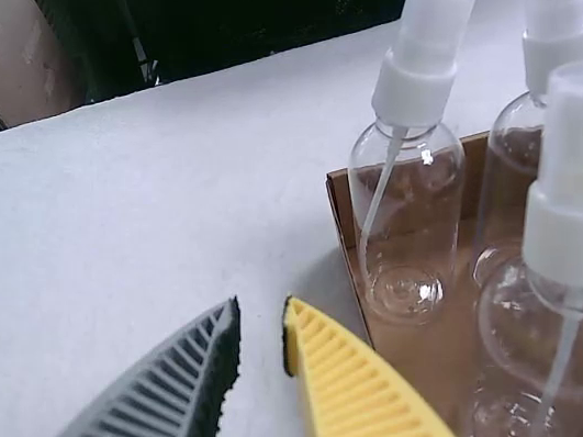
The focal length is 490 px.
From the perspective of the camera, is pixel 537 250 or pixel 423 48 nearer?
pixel 537 250

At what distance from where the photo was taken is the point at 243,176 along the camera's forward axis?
31.7 cm

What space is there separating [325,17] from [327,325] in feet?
1.459

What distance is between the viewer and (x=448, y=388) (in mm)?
206

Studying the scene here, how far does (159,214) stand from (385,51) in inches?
8.33

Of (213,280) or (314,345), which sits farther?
(213,280)

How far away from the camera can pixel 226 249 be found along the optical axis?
27.8 cm

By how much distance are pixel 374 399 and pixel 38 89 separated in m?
1.093

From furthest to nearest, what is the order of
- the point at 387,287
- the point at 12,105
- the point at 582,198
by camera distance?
the point at 12,105 > the point at 387,287 > the point at 582,198

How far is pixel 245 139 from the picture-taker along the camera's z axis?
0.342m

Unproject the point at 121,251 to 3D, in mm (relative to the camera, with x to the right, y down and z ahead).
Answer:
(-101, 20, 292)

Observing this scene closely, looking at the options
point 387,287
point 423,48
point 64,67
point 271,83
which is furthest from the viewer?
point 64,67

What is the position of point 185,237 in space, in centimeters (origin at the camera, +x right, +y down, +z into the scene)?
(-6.3, 1.1, 29.1)

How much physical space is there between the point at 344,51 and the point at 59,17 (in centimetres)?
107.4

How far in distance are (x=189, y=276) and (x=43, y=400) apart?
0.092 m

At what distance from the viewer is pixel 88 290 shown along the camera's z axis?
0.910 feet

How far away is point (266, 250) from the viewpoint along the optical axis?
0.893 ft

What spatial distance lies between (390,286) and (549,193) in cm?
11.2

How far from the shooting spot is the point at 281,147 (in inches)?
12.98

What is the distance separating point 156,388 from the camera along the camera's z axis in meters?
0.092

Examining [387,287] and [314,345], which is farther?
[387,287]

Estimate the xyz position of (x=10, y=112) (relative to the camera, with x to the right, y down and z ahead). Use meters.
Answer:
(-0.509, -0.192, 0.892)

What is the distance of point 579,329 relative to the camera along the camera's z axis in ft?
0.362
